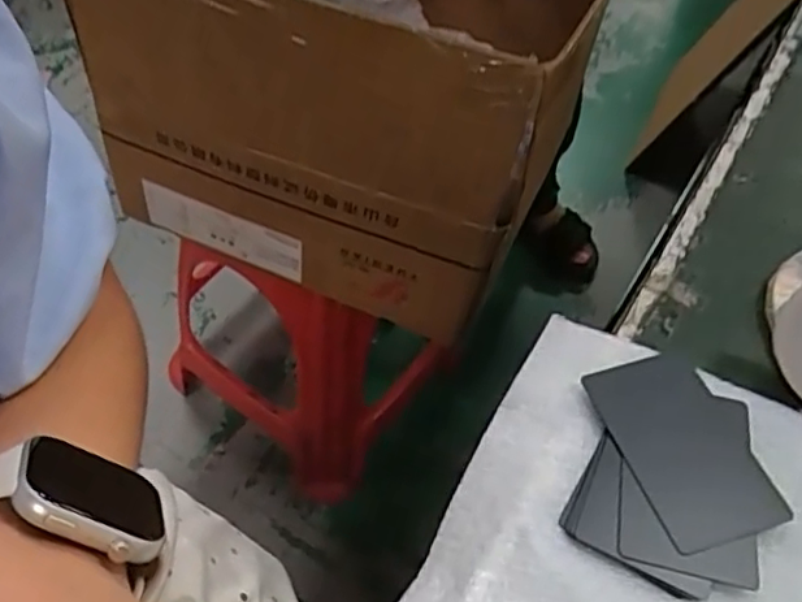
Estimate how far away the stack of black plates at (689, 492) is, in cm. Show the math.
Opposite edges: (678, 357), (678, 596)
Physical span ≈ 10.2 cm
Apparent span = 596 - 357 = 239 px
Focal length ≈ 770 px
Distance = focal length × physical span / apparent span = 770 × 10.2 / 239 = 32.9 cm
